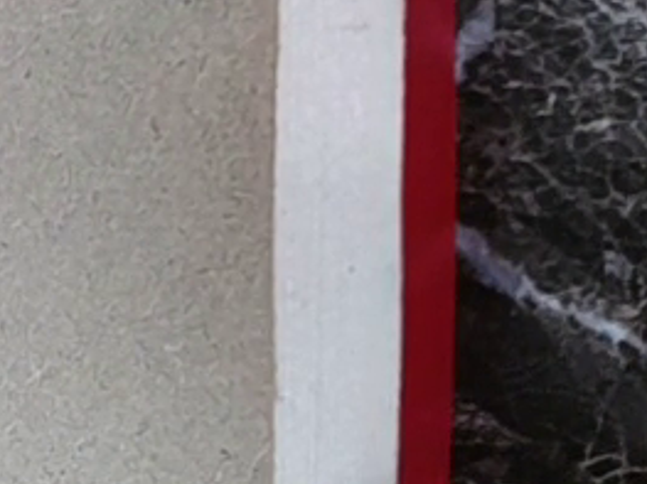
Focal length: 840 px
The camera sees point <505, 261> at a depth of 10.4 centimeters.
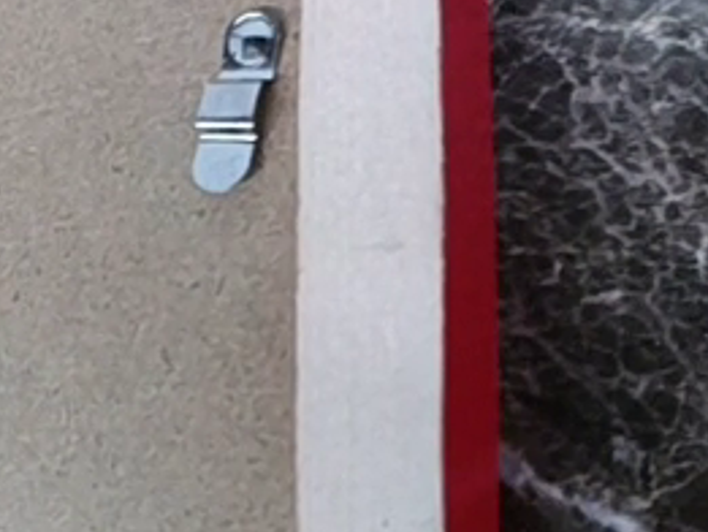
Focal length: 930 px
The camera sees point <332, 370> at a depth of 8.9 centimeters.
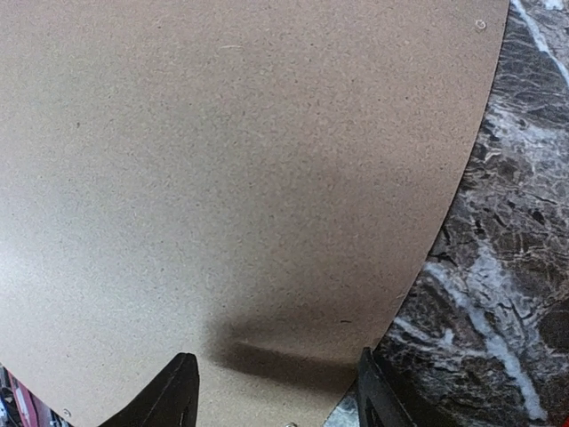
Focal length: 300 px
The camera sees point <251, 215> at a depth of 10.2 centimeters.
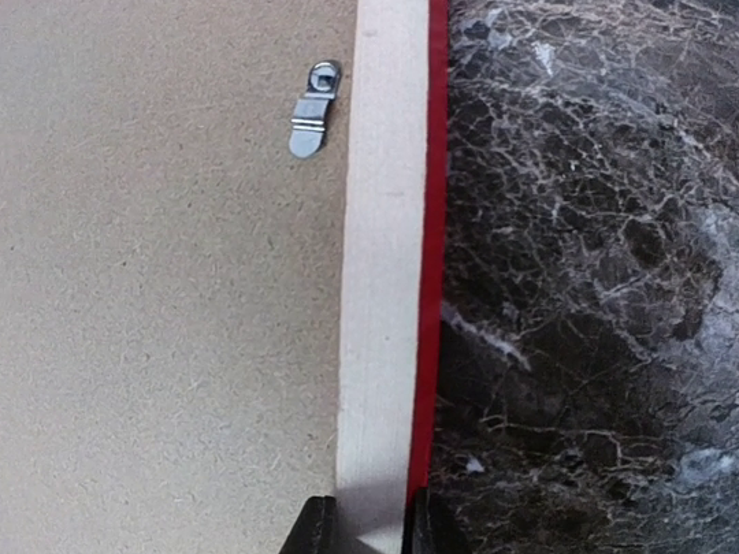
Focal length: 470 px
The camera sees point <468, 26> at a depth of 10.1 centimeters.
